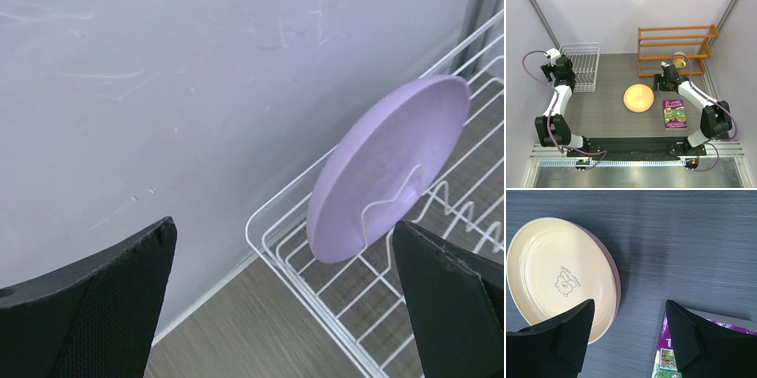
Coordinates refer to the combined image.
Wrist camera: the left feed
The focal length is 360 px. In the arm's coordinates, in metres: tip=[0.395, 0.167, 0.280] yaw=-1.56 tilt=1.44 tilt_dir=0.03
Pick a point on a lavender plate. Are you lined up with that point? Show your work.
Lavender plate: at (388, 178)
Where the gripper would land if lowered vertically: (330, 338)
Offset right in the image ≈ 0.068 m
Offset up in the image ≈ 0.126 m
Image right, in the arm's axes = (cos(yaw), sin(yaw)) = (cos(-1.56), sin(-1.56)) = (0.011, -1.000)
Image up, in the arm's axes = (-sin(yaw), cos(yaw)) = (1.000, 0.011)
Move = offset right × image right + offset up × image up = 0.068 × (0.011, -1.000) + 0.126 × (1.000, 0.011) = (0.127, -0.067) m
Goal = tip + move = (0.395, 0.167) + (0.127, -0.067) = (0.522, 0.100) m
Length of the move = √(0.127² + (-0.067)²) = 0.144 m
Lined up (within 0.02 m)? 0.144 ≥ 0.02, so no
